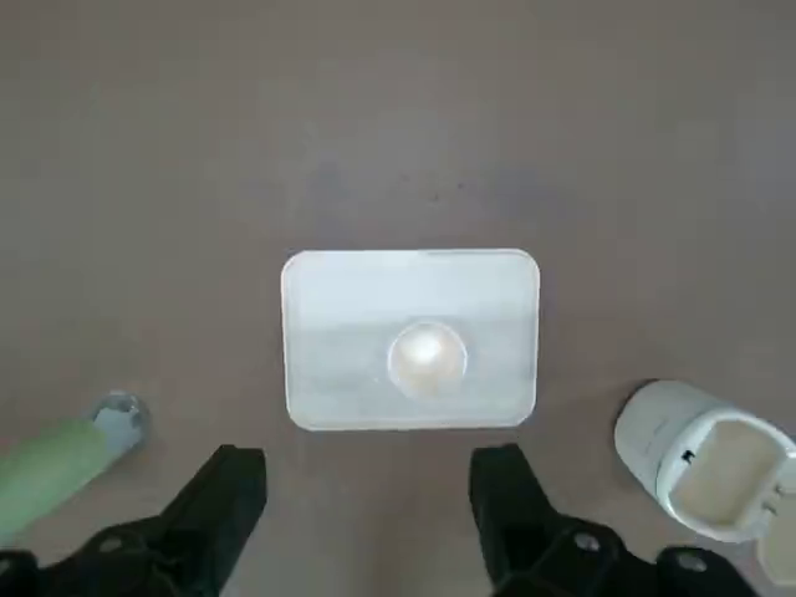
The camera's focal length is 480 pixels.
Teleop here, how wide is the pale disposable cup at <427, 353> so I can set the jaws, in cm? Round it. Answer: Approximately 9 centimeters.
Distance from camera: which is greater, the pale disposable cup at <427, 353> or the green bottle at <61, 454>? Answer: The pale disposable cup.
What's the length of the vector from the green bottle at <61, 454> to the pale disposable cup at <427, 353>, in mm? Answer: Approximately 390 millimeters.
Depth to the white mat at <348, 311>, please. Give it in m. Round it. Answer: Approximately 0.58 meters.
